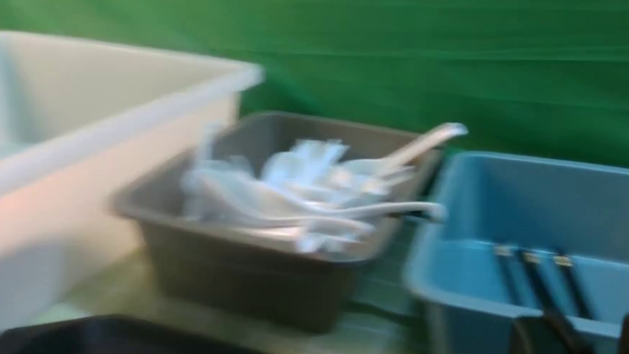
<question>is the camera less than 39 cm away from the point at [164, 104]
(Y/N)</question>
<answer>N.</answer>
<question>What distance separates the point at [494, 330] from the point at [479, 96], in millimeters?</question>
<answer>340 mm.</answer>
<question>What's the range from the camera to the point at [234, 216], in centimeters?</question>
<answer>55.5 cm.</answer>
